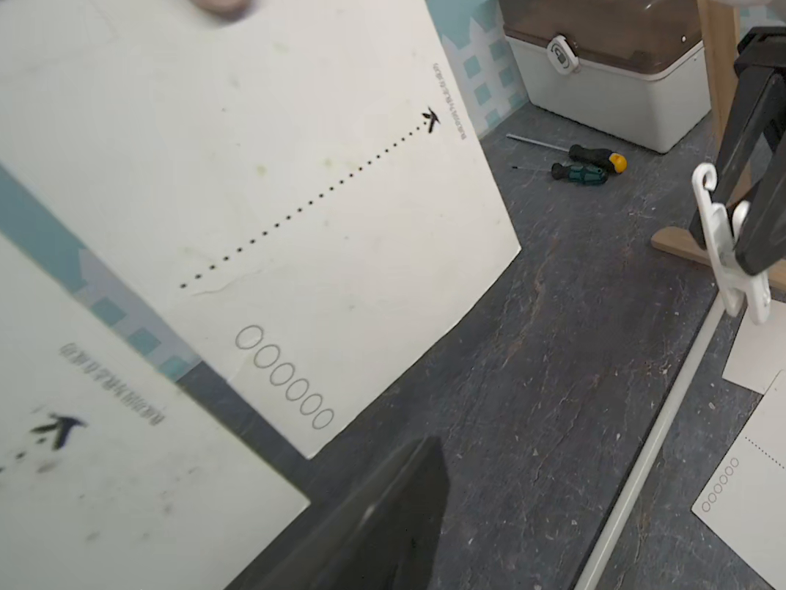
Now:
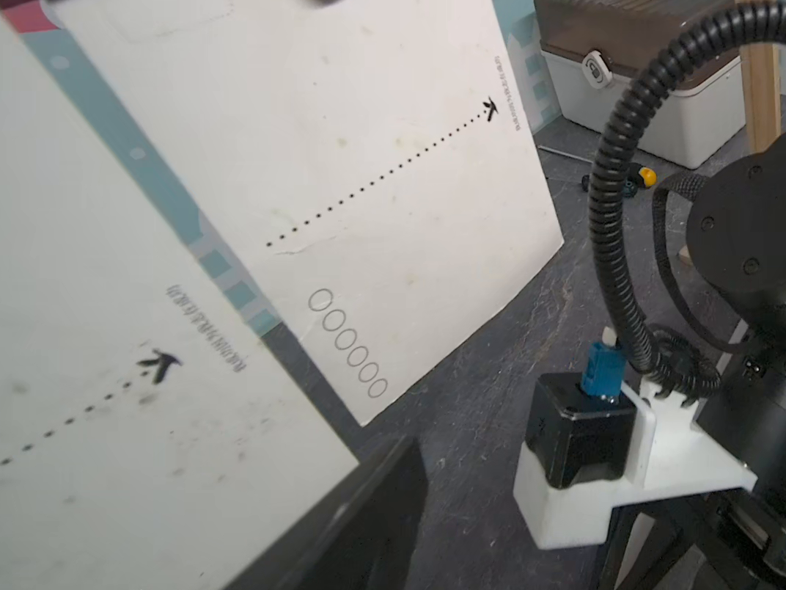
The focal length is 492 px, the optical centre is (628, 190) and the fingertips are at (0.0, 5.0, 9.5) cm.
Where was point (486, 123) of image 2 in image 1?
[427, 135]
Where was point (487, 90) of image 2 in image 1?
[427, 100]
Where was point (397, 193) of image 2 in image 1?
[329, 217]
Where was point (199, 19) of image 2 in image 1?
[76, 48]
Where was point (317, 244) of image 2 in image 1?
[240, 280]
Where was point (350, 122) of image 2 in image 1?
[269, 148]
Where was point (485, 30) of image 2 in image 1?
[420, 36]
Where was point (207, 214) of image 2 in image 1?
[105, 261]
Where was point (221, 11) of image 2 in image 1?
[102, 38]
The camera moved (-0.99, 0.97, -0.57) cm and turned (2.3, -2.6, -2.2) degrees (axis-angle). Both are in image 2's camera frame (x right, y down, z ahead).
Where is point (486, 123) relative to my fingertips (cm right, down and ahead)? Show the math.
Match in image 1: (427, 135)
Lens distortion: small
Corrected for the turn = (427, 135) rotated by (-2.3, 2.6, 2.2) degrees = (455, 149)
Disparity in x = 455 - 486 = -31 px
Pixels from centre = 455 - 628 = -173 px
Depth = (focal length * move right - pixels from centre * move ahead) / disparity = (492 * (-0.99) - (-173) * (-0.57)) / (-31) = (-487.08 - 98.61) / (-31) = -585.69 / (-31) = 18.9 cm
Right of the camera ~ -5.5 cm
Down from the camera ~ -2.4 cm
From the fingertips = (right, down, depth) - fingertips = (-5.5, -2.4, 18.9) - (0.0, 5.0, 9.5) = (-5.5, -7.4, 9.4) cm
Is that point where the fingertips would close? no
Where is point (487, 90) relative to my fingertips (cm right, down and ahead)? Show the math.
Match in image 1: (427, 100)
Lens distortion: small
Corrected for the turn = (427, 100) rotated by (-2.3, 2.6, 2.2) degrees = (457, 115)
Disparity in x = 457 - 487 = -30 px
Pixels from centre = 457 - 628 = -171 px
Depth = (focal length * move right - pixels from centre * move ahead) / disparity = (492 * (-0.99) - (-171) * (-0.57)) / (-30) = (-487.08 - 97.47) / (-30) = -584.55 / (-30) = 19.5 cm
Right of the camera ~ -5.6 cm
Down from the camera ~ -3.7 cm
From the fingertips = (right, down, depth) - fingertips = (-5.6, -3.7, 19.5) - (0.0, 5.0, 9.5) = (-5.6, -8.7, 10.0) cm
Is that point where the fingertips would close? no
